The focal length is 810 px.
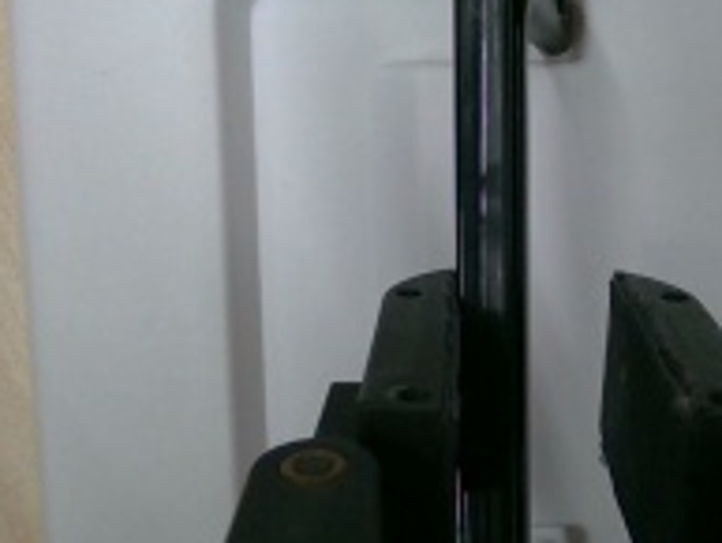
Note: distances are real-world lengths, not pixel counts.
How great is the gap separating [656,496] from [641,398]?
11 millimetres

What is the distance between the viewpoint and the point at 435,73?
129mm

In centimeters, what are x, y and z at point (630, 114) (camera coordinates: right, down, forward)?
(4.4, -2.6, 12.8)

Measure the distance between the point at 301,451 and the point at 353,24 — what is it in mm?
78

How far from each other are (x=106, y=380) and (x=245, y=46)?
2.32 inches

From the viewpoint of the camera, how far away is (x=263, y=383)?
0.139m

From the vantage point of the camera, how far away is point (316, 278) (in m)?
0.136

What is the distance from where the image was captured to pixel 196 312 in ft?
0.450

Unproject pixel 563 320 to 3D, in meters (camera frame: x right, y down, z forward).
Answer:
(0.034, 0.008, 0.132)

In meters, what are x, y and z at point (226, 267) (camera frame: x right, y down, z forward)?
(-0.022, -0.001, 0.136)

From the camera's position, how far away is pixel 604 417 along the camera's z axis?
102mm

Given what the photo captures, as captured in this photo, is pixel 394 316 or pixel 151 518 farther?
pixel 151 518

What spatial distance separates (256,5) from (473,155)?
59 millimetres

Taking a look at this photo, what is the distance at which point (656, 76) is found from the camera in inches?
5.01

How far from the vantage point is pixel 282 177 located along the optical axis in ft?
0.438

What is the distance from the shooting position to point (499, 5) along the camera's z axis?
3.29 inches

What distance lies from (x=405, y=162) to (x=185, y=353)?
4.8 centimetres

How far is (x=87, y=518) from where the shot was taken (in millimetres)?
143

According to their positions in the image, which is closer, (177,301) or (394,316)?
(394,316)

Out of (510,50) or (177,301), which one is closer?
(510,50)

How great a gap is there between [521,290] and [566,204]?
0.046m
